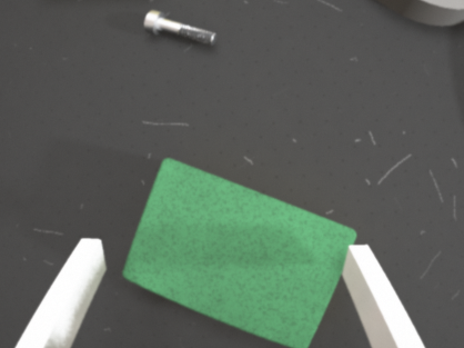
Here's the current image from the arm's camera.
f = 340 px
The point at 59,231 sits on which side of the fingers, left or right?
Left.
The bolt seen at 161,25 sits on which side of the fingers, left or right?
Left.
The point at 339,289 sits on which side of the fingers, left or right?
Right.
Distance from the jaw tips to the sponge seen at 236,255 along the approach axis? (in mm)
Around 15 millimeters.
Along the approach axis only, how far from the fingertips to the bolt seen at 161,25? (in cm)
Around 10.3 centimeters.
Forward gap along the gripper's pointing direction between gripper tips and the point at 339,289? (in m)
Around 0.031 meters.
